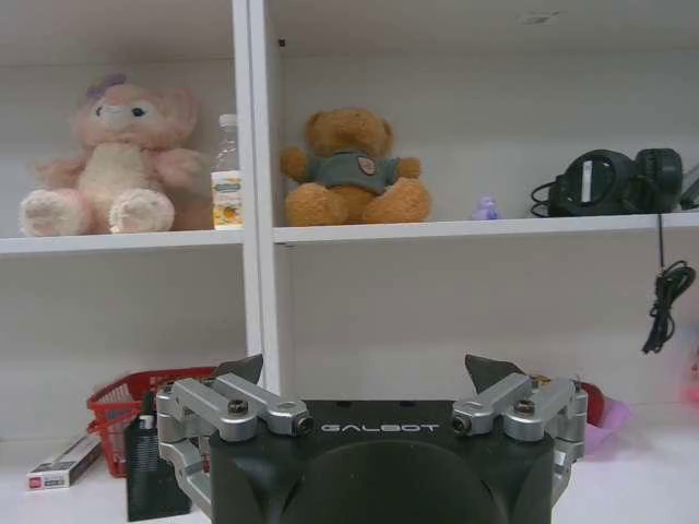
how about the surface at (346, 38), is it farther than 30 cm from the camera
Yes
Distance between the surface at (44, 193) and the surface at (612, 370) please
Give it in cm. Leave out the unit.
97.3
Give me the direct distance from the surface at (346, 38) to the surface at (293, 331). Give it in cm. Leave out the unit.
50.9
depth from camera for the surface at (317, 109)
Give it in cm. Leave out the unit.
77.5
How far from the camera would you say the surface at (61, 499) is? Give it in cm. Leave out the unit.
56.5
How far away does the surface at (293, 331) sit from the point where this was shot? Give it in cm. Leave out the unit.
76.7
